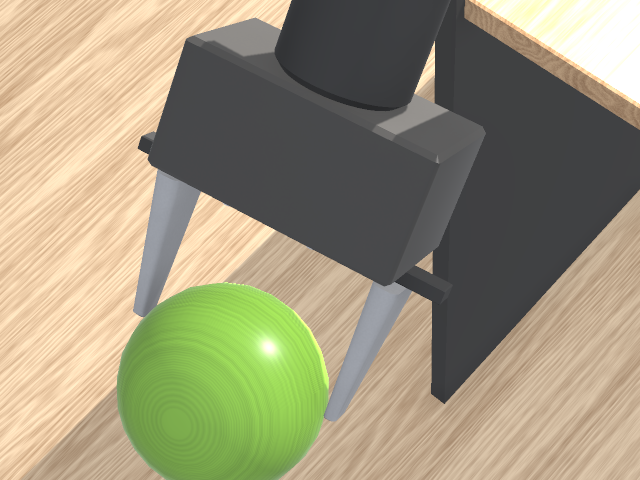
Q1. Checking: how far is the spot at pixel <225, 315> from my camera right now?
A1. 21.0 in

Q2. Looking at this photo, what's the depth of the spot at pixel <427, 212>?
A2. 19.6 in

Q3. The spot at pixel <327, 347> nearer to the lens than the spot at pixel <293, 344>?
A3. no

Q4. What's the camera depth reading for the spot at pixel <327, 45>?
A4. 19.1 in

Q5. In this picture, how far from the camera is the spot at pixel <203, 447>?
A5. 20.8 in

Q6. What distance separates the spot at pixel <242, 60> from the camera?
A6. 19.7 in

